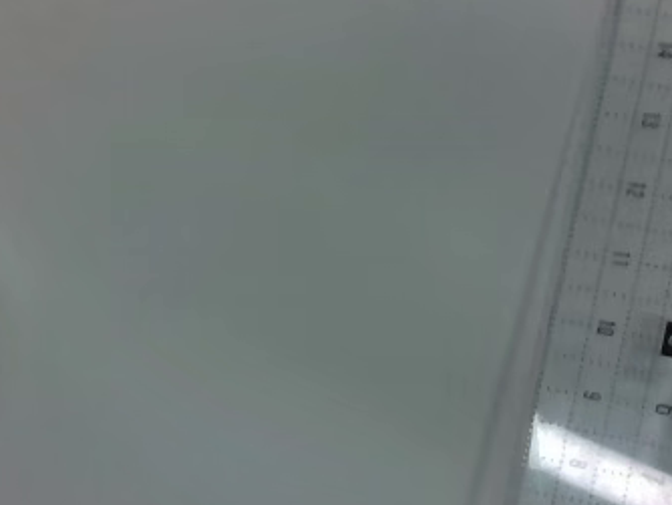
Question: How far apart are the surface at 254,61 and the ruler at pixel 664,365 in real space, point to point? Write numbers in words.
Answer: Seven centimetres

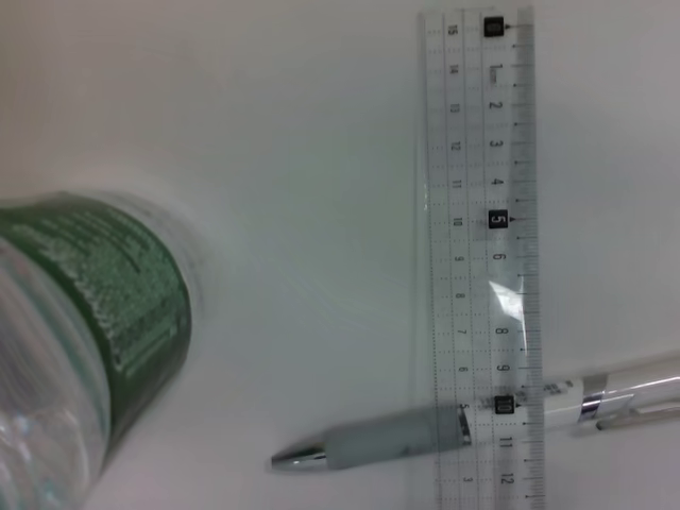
Question: How far apart are the surface at 196,381 and the ruler at pixel 480,256 in real space, point to point? Write numbers in words.
Answer: Nine centimetres

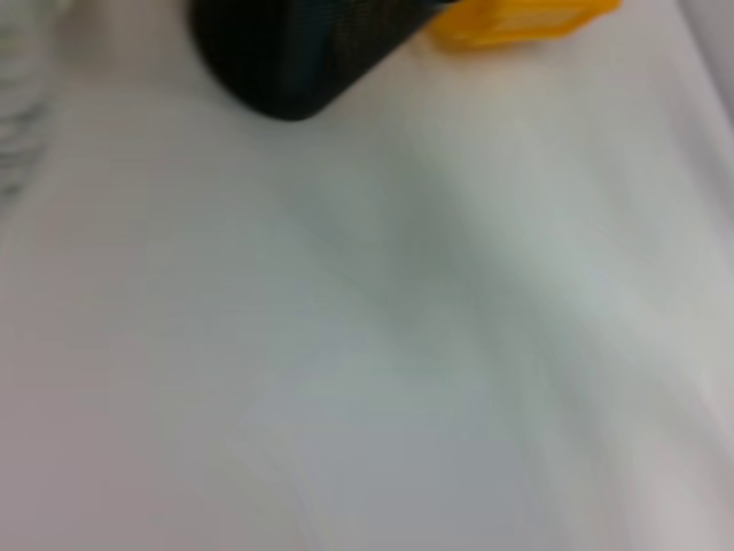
Question: How far apart are the yellow bin at pixel 516,17 and the surface at 281,250 in real space, point to point? Write numbers in words.
Answer: Nineteen centimetres

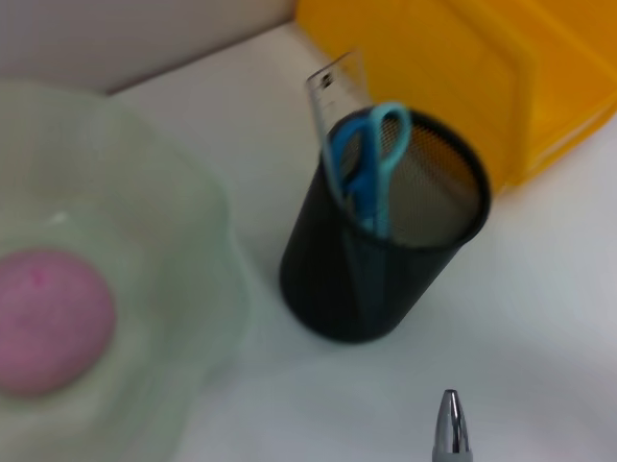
Question: How far apart are the pen holder at pixel 379,258 and the surface at 551,290 in real space, point to point? Write numbers in words.
Answer: Seventeen centimetres

